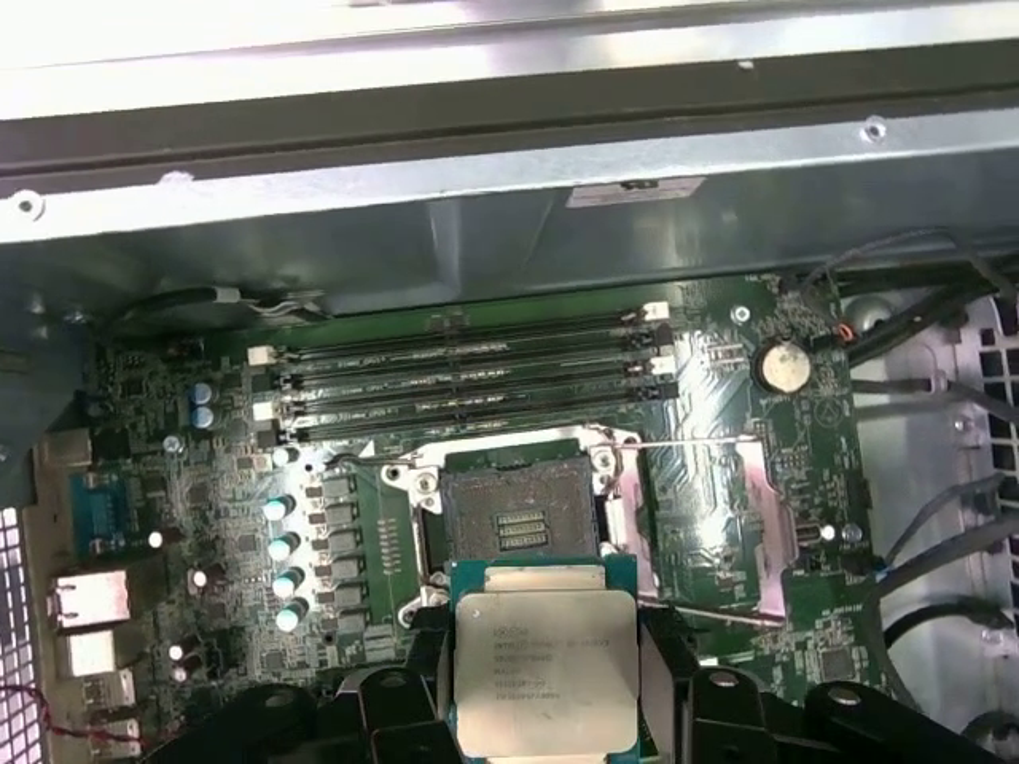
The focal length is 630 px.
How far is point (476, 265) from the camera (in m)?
0.20
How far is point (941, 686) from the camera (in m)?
0.27
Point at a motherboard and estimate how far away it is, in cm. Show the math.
Position in the image: (306, 470)
Endpoints: (76, 554), (864, 479)
Apparent size = √((864 − 76)² + (554 − 479)²) = 792 px
Actual size ≈ 30.7 cm
Distance from the camera = focal length × actual size ÷ apparent size = 630 × 30.7 ÷ 792 = 24.4 cm
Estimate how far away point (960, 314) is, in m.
0.27
